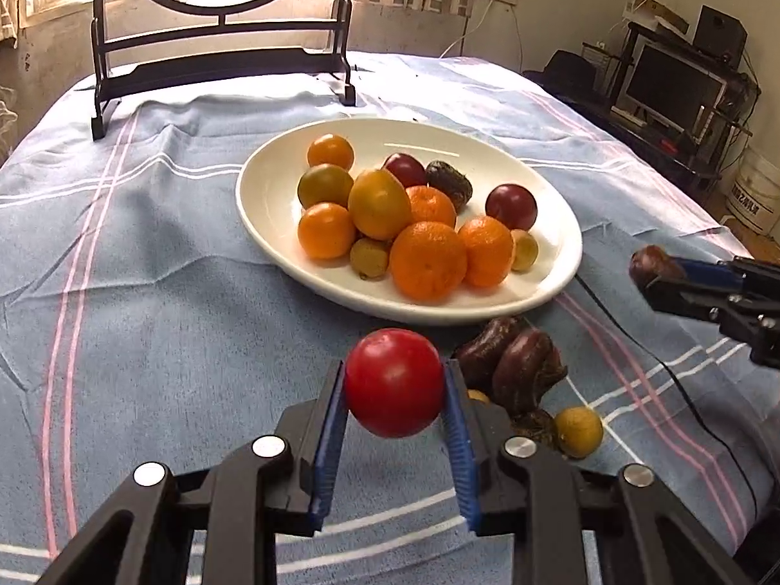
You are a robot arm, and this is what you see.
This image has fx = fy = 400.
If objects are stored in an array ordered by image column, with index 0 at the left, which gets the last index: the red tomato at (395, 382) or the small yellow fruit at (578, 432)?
the small yellow fruit
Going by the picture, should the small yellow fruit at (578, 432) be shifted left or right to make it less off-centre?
left
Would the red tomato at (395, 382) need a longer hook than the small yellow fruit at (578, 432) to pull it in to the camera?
no
